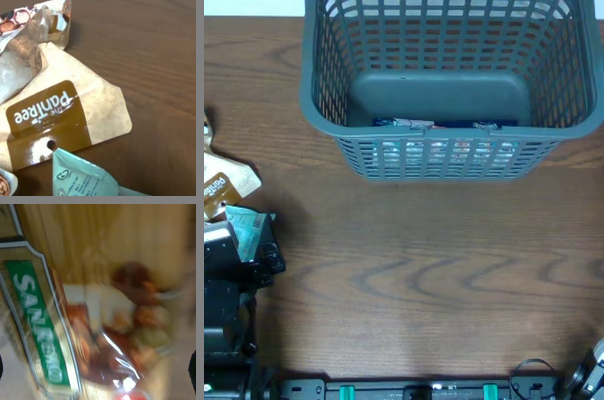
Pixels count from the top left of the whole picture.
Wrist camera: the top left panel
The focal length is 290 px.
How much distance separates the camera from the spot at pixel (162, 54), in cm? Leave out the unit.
37.0
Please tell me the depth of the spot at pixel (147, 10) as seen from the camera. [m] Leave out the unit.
0.442
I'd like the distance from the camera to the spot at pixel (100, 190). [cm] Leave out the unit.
20.5
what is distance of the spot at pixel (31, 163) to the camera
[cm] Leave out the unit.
24.6
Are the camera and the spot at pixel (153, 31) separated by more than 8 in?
yes
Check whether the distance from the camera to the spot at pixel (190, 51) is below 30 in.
yes
